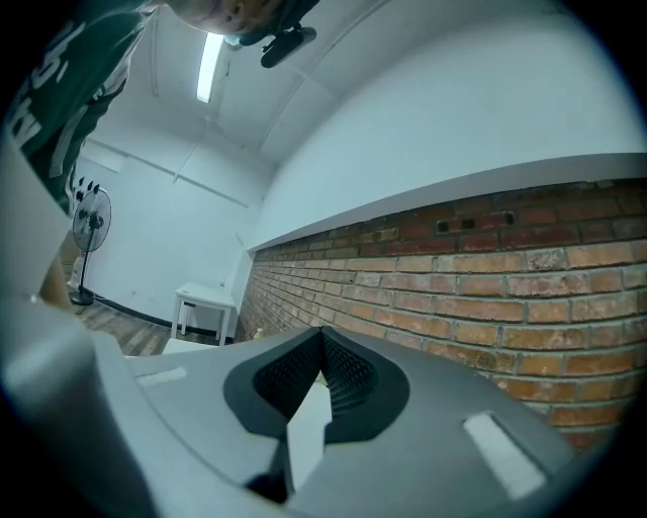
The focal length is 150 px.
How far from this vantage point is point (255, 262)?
6.656 feet

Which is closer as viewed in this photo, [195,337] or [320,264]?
[320,264]

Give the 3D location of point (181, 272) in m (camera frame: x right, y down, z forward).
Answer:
(-1.970, 0.247, 1.669)

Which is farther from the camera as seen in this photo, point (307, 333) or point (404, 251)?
point (404, 251)

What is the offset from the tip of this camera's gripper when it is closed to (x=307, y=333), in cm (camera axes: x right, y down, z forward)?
(-0.3, 0.0, -1.0)

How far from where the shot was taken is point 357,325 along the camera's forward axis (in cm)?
52.3

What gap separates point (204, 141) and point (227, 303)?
8.647 ft

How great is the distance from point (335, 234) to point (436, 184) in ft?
1.784

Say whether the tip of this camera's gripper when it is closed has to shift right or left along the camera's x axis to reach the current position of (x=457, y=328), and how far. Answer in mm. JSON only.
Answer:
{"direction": "right", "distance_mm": 341}

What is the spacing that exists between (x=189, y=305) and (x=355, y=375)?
5.921 ft

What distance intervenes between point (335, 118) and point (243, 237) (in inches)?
78.55

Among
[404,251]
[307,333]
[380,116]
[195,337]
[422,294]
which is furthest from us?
[195,337]

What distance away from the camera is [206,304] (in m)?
1.211

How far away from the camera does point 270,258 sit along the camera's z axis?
153.9cm

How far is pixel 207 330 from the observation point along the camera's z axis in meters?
1.786

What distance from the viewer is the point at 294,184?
4.071 feet

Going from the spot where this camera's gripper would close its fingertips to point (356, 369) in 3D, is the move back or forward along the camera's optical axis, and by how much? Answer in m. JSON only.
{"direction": "back", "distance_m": 0.035}

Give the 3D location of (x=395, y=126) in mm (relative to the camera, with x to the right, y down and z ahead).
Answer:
(293, -516, 474)

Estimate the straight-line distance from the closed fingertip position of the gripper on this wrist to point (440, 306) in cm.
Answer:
40.4

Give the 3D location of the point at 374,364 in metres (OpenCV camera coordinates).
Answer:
(0.025, 0.054, 0.064)

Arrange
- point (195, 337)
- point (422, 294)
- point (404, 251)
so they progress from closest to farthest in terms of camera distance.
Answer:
point (422, 294) → point (404, 251) → point (195, 337)

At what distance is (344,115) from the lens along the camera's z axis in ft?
3.124

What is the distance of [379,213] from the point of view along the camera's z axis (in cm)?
52.7

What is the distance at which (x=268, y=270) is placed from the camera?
1.472m

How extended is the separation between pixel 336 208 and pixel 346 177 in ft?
0.532
